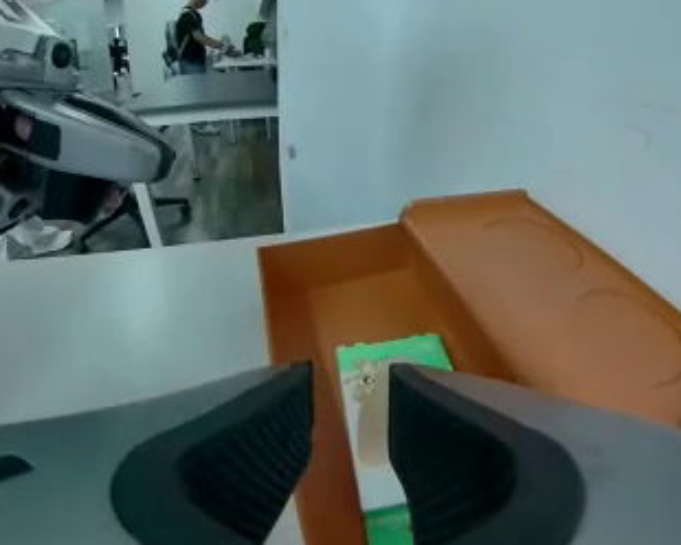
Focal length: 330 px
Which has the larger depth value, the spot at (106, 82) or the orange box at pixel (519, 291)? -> The spot at (106, 82)
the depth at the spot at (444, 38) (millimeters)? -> 376 mm
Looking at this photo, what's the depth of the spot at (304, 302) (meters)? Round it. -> 0.30 m
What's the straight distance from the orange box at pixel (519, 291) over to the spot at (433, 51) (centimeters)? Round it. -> 39 cm
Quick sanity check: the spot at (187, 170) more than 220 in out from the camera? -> No
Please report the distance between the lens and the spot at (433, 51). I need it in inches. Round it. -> 16 in
